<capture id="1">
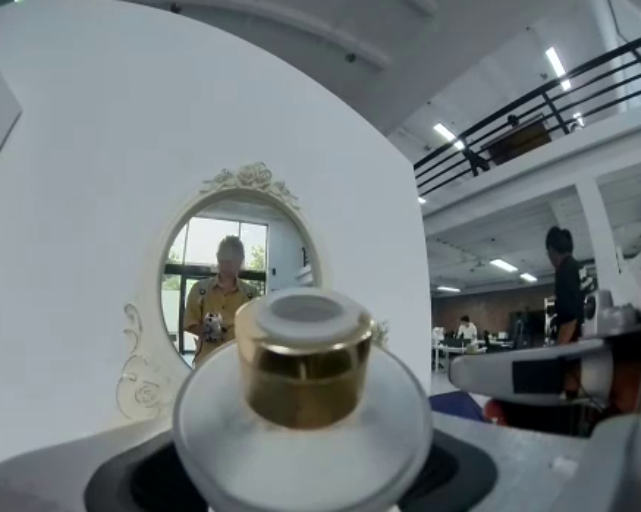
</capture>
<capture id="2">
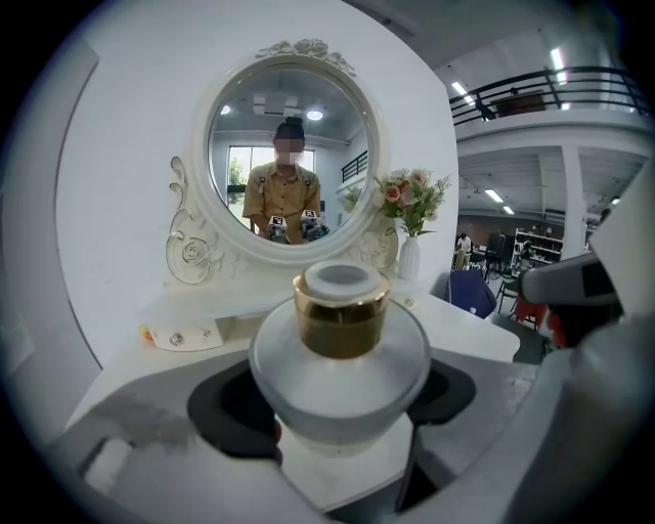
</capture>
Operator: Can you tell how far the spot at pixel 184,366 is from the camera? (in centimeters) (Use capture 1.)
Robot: Around 43.8 centimeters.
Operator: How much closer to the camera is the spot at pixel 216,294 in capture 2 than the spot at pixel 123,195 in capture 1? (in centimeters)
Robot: 15.5 centimeters.
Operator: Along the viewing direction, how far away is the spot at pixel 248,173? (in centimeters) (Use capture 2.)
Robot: Around 31.2 centimeters.
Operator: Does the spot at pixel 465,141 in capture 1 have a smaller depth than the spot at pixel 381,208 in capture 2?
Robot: No.
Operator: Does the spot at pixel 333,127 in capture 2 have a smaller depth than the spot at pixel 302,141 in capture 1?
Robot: Yes.
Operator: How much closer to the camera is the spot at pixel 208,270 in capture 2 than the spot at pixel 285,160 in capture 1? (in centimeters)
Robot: 42.8 centimeters.
